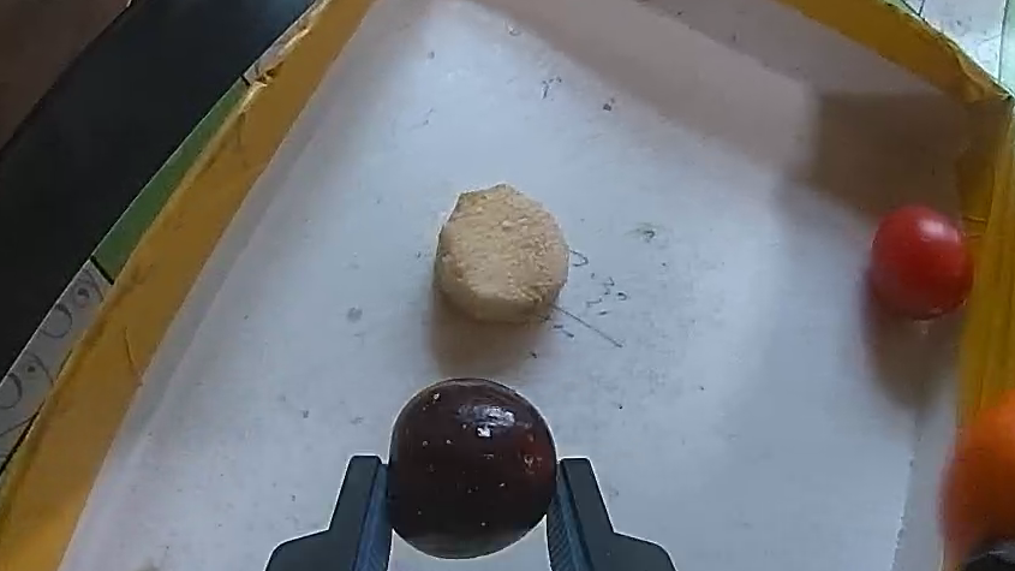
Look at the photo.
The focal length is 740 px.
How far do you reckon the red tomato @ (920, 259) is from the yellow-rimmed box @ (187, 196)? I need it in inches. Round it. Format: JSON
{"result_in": 7}
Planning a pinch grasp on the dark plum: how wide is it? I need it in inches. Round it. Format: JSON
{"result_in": 1}
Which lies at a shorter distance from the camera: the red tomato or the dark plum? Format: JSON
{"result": "dark plum"}
